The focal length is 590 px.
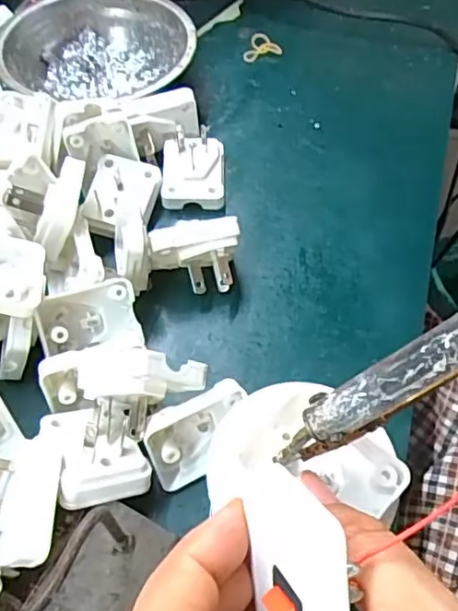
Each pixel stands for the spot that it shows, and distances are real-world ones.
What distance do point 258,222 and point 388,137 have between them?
0.12 metres

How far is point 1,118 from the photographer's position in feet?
1.15

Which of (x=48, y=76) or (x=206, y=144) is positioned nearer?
(x=206, y=144)

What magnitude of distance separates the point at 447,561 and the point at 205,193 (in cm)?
23.6

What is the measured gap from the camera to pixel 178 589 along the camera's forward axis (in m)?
0.14

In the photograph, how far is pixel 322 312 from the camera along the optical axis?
1.041 ft

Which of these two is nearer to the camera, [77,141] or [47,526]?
[47,526]

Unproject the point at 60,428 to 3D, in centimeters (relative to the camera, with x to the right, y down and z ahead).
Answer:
(-7.3, 5.4, 25.9)

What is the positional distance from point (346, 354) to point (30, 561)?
0.564 ft

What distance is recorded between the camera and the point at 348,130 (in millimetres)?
396

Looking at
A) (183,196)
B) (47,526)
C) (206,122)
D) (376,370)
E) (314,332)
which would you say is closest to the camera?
(376,370)

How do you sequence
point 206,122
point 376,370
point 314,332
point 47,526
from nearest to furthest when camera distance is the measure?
1. point 376,370
2. point 47,526
3. point 314,332
4. point 206,122

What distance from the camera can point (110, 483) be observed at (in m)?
0.24

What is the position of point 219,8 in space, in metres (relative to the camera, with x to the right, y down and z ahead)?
(-0.007, -0.239, 0.479)

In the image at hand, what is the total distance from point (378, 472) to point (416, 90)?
1.036 feet

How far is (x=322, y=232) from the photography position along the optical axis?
1.139ft

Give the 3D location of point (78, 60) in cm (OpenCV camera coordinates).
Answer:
(-10.1, -16.5, 40.1)

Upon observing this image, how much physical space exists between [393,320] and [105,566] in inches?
7.27

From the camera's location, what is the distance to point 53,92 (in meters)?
0.40

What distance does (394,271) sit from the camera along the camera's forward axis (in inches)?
12.97

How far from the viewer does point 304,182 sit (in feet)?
1.21

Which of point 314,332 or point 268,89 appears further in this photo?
point 268,89

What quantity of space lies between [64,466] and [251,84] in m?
0.30
